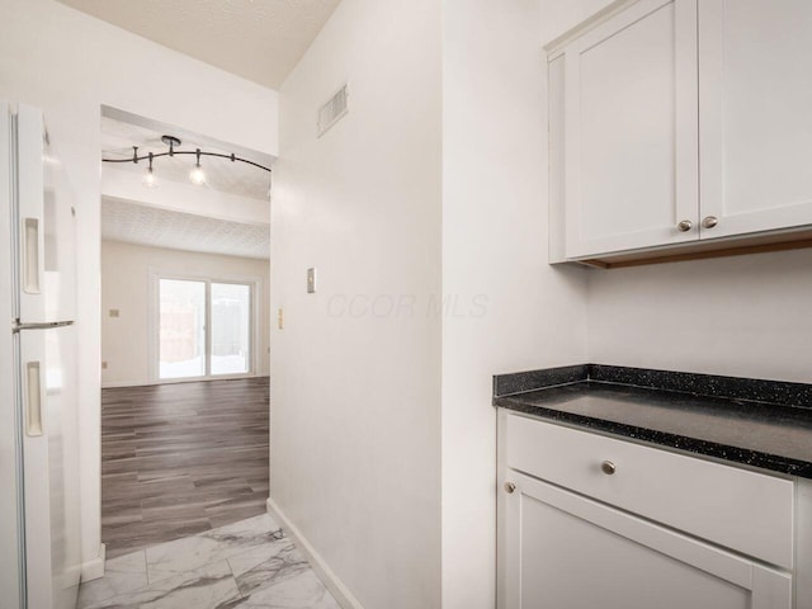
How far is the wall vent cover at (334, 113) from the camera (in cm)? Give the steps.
Edges: (346, 85), (318, 136)
True span ≈ 26.7 cm
Span in the image = sqrt((346 - 318)^2 + (136 - 85)^2) = 58 px
Focal length ≈ 390 px
Depth = focal length * true span / span in the image = 390 * 26.7 / 58 = 179.5 cm
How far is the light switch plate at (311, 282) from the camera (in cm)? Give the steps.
Edges: (311, 267), (311, 293)
True span ≈ 13.1 cm
Span in the image = 293 - 267 = 26 px
Depth = focal length * true span / span in the image = 390 * 13.1 / 26 = 196.5 cm
